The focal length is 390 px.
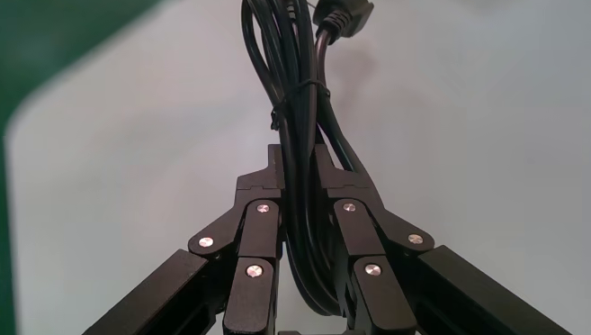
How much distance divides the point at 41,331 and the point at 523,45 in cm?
40.7

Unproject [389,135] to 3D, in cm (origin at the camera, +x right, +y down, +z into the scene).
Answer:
(6.5, -2.2, 27.4)

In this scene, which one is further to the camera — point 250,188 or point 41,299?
point 41,299

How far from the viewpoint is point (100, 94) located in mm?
408

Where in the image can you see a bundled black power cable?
(296,114)

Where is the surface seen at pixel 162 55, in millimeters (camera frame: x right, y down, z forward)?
(-142, -119, 404)

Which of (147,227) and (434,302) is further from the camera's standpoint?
(147,227)

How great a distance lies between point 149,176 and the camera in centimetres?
33.0

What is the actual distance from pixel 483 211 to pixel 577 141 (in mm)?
67

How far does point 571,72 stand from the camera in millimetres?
252

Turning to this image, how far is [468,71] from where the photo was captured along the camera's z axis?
27.7 cm

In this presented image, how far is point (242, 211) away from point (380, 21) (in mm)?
259

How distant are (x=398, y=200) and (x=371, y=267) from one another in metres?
0.161

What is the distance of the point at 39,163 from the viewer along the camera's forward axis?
38.6 centimetres

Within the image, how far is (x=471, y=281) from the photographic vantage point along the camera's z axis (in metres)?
0.093

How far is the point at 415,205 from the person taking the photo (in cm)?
24.5

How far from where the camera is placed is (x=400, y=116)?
0.913 ft

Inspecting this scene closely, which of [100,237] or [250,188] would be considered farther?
[100,237]
